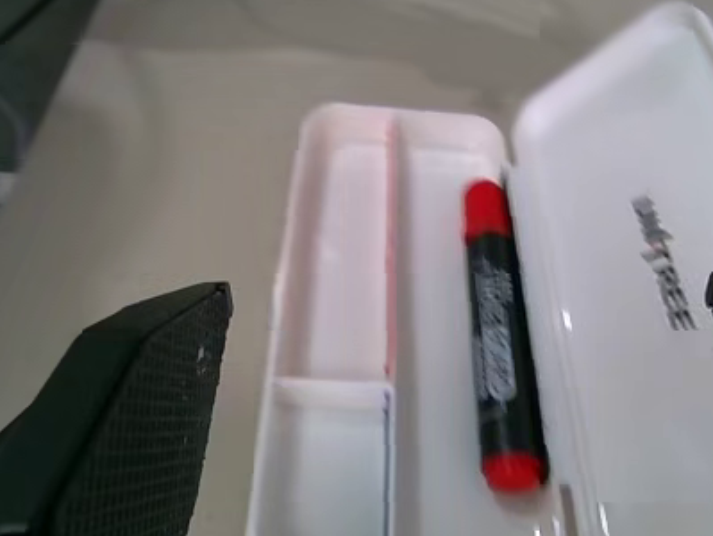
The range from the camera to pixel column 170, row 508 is 8 centimetres.
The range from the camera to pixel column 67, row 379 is 7 centimetres.
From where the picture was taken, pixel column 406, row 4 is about 38 centimetres away.
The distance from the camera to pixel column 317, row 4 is 38 centimetres.
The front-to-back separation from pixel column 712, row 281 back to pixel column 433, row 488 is 12 centimetres.
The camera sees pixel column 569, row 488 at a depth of 21 centimetres.
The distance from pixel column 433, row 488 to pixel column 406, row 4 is 27 centimetres.
